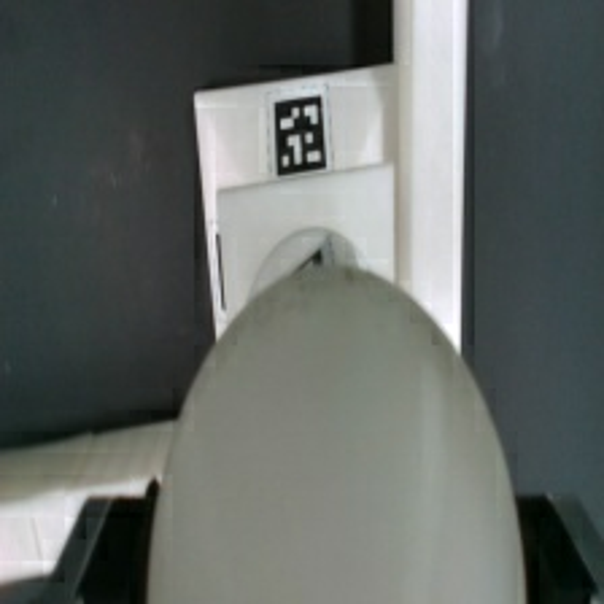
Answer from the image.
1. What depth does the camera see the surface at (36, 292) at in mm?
200
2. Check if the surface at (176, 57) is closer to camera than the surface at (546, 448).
yes
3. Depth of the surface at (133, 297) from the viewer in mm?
203
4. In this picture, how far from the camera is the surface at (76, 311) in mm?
203
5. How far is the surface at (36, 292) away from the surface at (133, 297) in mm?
44
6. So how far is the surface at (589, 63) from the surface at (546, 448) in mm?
110
